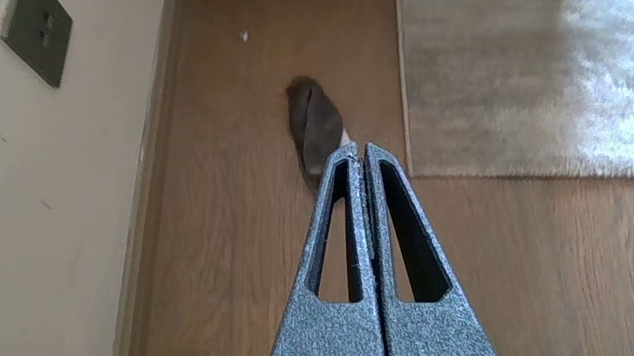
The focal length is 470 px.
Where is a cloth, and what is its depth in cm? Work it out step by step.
Location: (314, 123)
Opposite edges: (291, 137), (343, 121)
Apparent size = √((343 − 291)² + (137 − 121)²) = 54 px
True size ≈ 9.0 cm
Distance from the camera = focal length × true size / apparent size = 470 × 9.0 / 54 = 78.3 cm
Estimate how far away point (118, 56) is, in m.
0.611
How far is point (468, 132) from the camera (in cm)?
78.6
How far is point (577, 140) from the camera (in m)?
0.782
